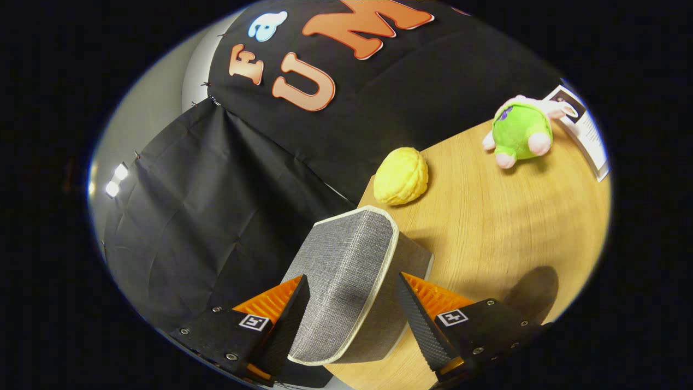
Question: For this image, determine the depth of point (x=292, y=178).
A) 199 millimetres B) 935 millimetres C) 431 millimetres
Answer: B)

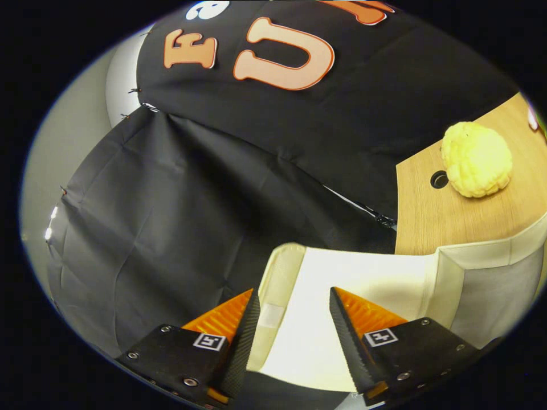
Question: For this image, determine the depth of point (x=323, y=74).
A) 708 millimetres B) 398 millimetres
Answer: B)

